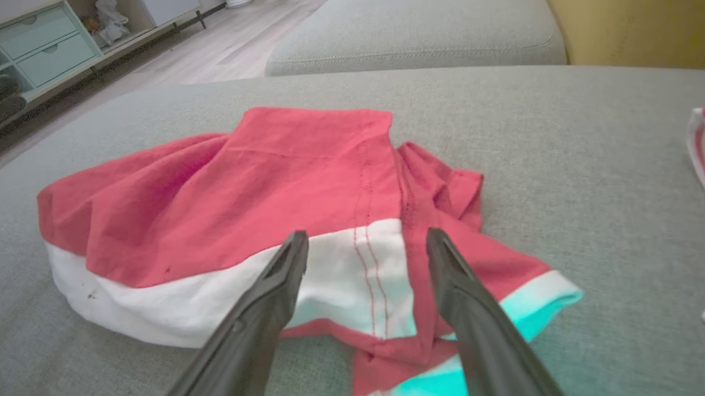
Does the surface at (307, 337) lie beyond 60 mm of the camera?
yes
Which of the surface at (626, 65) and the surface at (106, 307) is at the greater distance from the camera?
surface at (626, 65)
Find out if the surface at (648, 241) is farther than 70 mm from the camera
yes
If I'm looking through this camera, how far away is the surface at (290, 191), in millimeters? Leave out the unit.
151
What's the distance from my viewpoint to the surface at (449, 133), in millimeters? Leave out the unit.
223
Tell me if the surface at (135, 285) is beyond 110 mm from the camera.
yes
